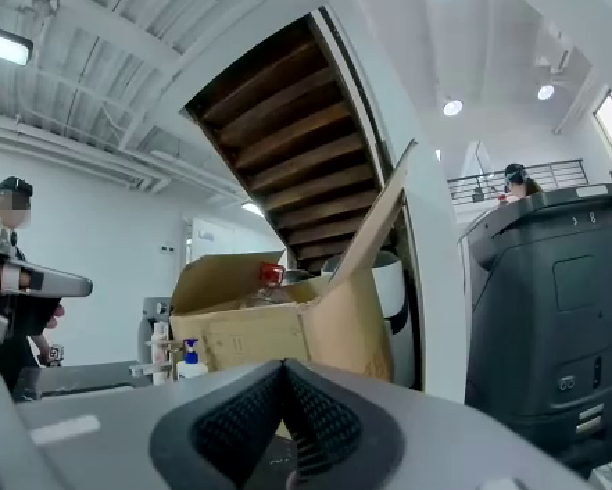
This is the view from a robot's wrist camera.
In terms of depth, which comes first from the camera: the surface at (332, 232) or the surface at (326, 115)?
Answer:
surface at (326, 115)
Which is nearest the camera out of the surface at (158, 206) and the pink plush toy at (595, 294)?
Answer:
Pink plush toy not visible
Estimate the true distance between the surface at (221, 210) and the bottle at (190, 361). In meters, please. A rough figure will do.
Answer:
3.2
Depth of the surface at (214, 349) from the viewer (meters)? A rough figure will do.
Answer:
0.4
